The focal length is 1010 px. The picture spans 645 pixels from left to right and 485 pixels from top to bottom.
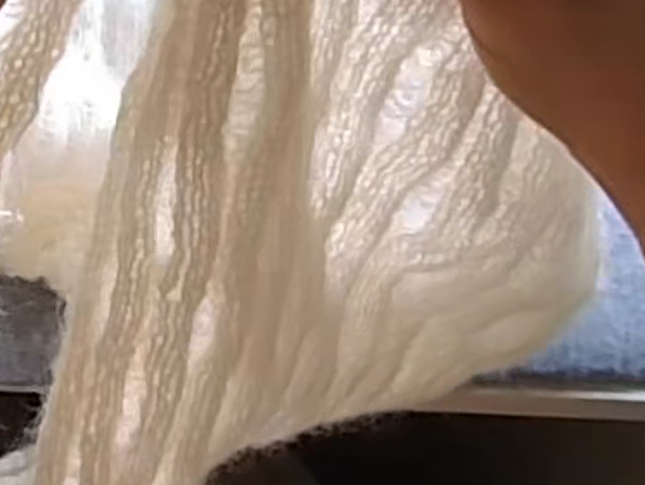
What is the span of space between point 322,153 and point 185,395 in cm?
7.7

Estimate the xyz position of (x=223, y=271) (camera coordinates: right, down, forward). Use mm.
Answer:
(-25, 7, 249)

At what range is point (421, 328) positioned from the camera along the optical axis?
14.25 inches

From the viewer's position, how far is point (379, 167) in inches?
11.28

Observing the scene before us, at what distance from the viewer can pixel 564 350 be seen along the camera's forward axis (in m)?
0.445

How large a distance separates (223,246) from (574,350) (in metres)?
0.243

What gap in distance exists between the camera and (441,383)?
1.239ft

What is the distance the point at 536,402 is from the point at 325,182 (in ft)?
0.643

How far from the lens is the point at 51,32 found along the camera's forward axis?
0.729 feet

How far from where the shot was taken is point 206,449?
0.297 metres

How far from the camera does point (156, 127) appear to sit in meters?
0.227

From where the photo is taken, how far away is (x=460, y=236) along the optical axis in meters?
0.300

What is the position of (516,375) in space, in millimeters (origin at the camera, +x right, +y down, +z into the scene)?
(78, 55, 444)

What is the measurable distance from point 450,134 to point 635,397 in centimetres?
19.9

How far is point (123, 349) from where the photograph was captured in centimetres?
26.6

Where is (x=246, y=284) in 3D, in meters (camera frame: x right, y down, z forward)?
(-0.020, 0.011, 0.258)
